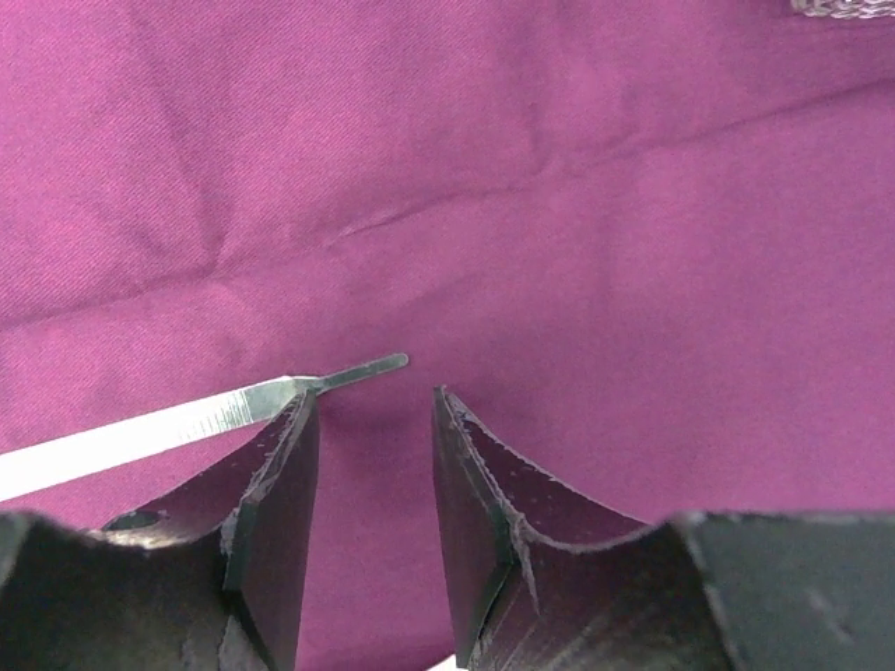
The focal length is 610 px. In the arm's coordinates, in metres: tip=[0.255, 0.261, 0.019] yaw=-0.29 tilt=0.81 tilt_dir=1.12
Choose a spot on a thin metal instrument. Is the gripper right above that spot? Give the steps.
Thin metal instrument: at (14, 474)
Going straight down, the gripper lands at: (369, 399)
Error right in the image ≈ -0.087 m
Error up in the image ≈ -0.017 m
Image right, in the arm's axes = (cos(yaw), sin(yaw)) = (cos(-0.29), sin(-0.29)) = (0.958, -0.286)
Image up, in the arm's axes = (-sin(yaw), cos(yaw)) = (0.286, 0.958)
Move = error right × image right + error up × image up = -0.087 × (0.958, -0.286) + (-0.017) × (0.286, 0.958) = (-0.088, 0.009) m
New position = tip + move = (0.255, 0.261) + (-0.088, 0.009) = (0.167, 0.270) m
Distance to move = √((-0.088)² + 0.009²) = 0.088 m
Lined up (within 0.02 m)? 0.088 ≥ 0.02, so no
